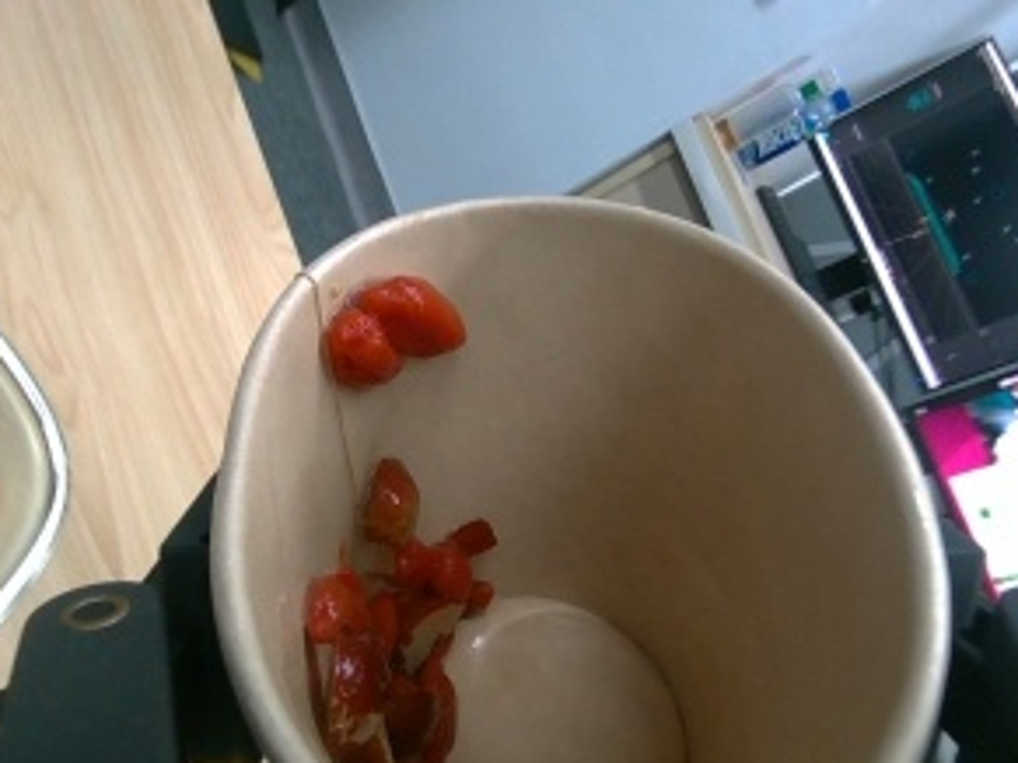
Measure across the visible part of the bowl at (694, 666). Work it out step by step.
Physical span ≈ 6.9 cm
Edges: (215, 515), (932, 522)
Apparent span = √((932 − 215)² + (522 − 515)²) = 717 px
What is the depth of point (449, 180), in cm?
161.3
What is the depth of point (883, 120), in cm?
160.5
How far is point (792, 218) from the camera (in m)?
1.850
